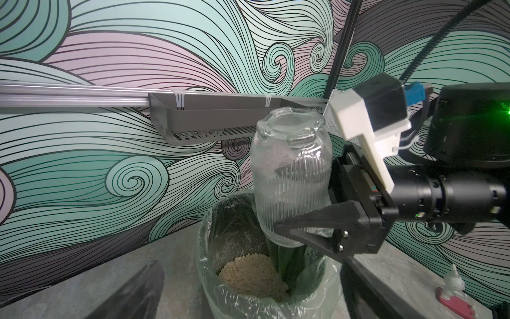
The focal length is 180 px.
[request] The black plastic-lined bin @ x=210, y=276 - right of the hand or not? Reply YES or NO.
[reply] NO.
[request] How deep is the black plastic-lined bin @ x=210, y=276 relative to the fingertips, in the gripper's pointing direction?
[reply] Around 78 mm.
